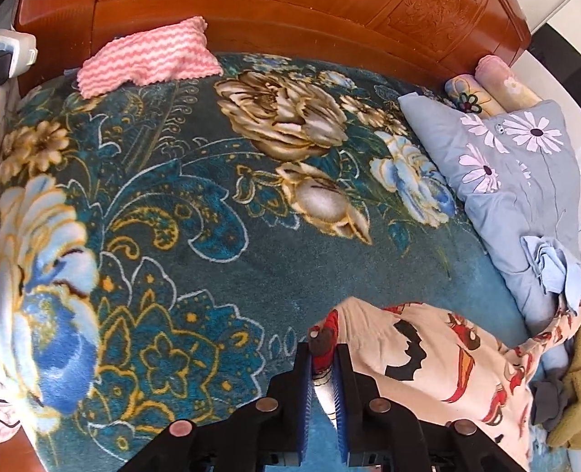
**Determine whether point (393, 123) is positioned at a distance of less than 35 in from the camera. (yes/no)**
yes

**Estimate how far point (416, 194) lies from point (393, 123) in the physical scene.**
7.3 in

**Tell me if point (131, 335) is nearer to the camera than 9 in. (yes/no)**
yes

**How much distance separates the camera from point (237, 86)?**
14.6 in

